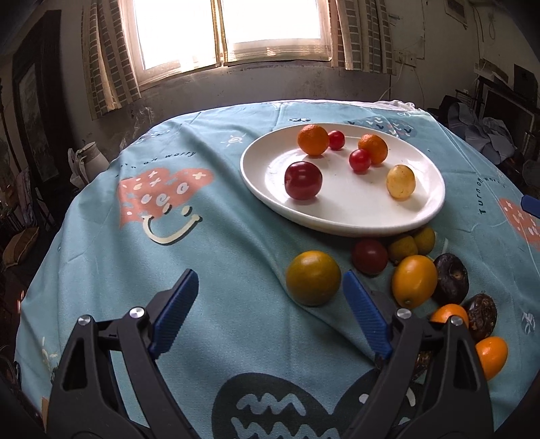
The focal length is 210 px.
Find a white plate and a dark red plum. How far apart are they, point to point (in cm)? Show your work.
White plate: at (354, 206), depth ≈ 20.5 cm
Dark red plum: at (302, 179), depth ≈ 19.9 cm
Difference in the image plane ≈ 6.2 cm
Depth difference = 20.5 - 19.9 = 0.6 cm
Distance = √(difference in the image plane² + depth difference²) = √(6.2² + 0.6²) = 6.2 cm
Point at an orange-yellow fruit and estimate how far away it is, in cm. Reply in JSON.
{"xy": [414, 281], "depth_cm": 11.2}
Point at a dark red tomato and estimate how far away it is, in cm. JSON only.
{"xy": [370, 256], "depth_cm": 14.3}
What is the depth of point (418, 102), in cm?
90.1
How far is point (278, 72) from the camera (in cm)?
86.4
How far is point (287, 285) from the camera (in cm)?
13.6
